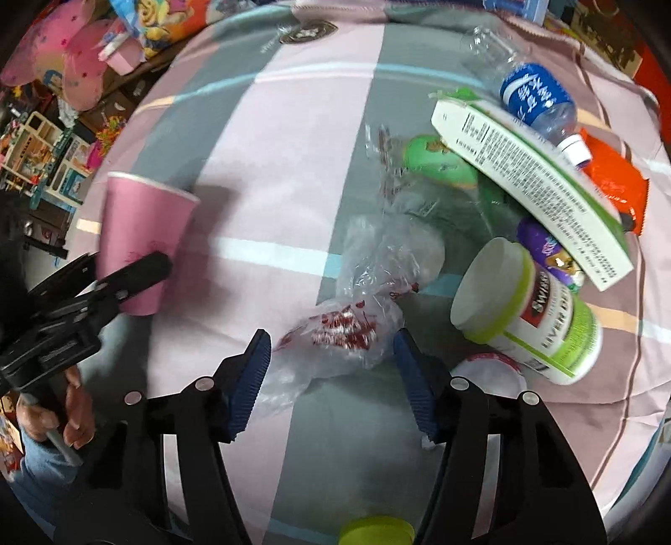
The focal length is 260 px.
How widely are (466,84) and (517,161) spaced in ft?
0.467

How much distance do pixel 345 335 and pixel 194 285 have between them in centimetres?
13.1

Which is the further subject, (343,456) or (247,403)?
(343,456)

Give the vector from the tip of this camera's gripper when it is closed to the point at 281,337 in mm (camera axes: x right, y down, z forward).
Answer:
(-32, 4, 22)

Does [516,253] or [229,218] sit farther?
[229,218]

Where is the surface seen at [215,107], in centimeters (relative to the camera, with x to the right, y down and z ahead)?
(-13.1, -18.2, 22.6)

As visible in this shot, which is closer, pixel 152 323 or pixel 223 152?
pixel 152 323

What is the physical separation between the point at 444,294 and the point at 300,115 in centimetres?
18.4

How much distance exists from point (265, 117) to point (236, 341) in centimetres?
19.5

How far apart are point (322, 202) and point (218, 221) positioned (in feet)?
0.270

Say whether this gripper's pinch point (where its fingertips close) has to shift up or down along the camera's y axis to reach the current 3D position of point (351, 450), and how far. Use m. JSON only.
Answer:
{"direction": "down", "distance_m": 0.076}

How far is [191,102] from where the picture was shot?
24.4 centimetres

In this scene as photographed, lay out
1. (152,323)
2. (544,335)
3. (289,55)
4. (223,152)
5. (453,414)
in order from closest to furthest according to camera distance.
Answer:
(453,414), (544,335), (152,323), (223,152), (289,55)

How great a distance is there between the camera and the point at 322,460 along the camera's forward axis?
5.24 inches

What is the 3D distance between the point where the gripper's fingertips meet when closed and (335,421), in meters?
0.056

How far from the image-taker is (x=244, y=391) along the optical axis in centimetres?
7.6

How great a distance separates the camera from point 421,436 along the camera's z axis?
0.127 metres

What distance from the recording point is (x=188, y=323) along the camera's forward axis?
0.557 feet

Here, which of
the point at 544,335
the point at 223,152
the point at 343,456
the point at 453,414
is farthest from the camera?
the point at 223,152

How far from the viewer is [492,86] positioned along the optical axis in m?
0.172

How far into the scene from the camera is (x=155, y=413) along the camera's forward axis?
5.7cm

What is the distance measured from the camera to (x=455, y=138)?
0.417 feet

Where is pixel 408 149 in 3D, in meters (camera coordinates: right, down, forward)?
(0.047, -0.075, 0.143)

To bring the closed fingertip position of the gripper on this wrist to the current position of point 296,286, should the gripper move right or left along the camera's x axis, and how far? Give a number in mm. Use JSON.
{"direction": "left", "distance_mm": 23}

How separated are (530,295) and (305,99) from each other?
0.231 metres

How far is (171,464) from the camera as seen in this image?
0.484ft

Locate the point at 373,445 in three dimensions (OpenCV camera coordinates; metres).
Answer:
(0.025, 0.107, 0.131)
